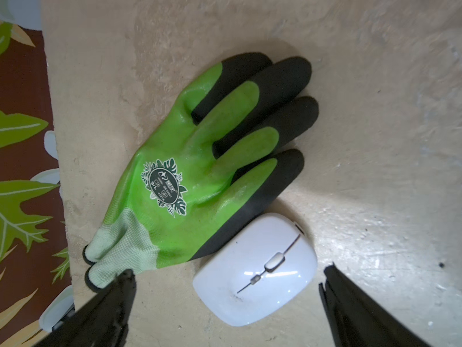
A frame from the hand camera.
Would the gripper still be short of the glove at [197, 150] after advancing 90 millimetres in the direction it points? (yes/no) No.
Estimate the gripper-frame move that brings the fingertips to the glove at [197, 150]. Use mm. 24 millimetres left, 39 millimetres up, 62 millimetres forward.
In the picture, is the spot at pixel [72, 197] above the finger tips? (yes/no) Yes.
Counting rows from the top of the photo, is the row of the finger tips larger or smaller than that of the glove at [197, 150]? Larger.
